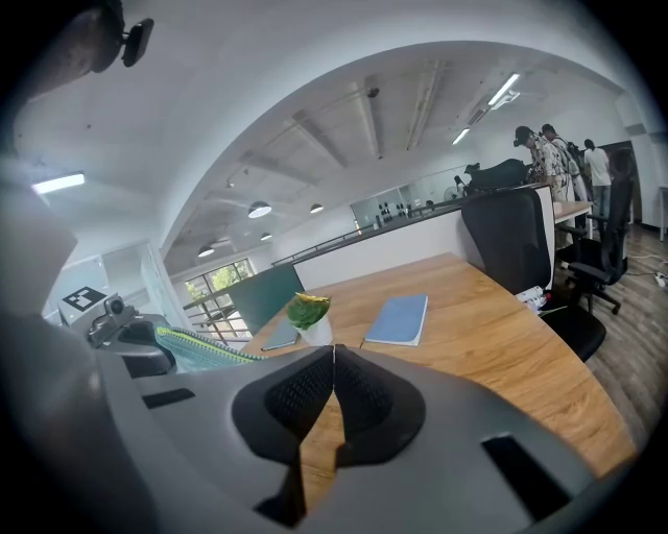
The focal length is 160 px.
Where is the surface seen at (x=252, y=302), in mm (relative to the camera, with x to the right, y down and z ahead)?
(-696, 292, 1203)

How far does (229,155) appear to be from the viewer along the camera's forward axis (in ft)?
3.665

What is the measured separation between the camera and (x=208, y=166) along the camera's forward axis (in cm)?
112.5

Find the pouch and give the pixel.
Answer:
(197, 348)

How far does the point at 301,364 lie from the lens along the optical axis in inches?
3.07

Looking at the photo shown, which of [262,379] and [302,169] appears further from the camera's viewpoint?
[302,169]

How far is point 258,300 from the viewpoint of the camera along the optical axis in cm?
118.6

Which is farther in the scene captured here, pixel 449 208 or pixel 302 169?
pixel 302 169

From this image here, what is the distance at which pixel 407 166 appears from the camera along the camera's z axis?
15.178ft

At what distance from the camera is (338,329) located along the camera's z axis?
0.516 meters

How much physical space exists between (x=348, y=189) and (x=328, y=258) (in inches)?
197.55

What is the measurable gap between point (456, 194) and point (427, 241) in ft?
18.925

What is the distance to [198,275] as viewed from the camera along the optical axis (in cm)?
402.2

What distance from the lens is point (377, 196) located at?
17.410ft

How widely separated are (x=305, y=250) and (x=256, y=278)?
464.4cm

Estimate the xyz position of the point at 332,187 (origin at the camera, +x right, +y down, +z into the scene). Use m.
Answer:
(-0.120, -2.872, 5.224)

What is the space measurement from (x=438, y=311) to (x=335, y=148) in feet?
15.747

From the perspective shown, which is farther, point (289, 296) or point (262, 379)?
point (289, 296)
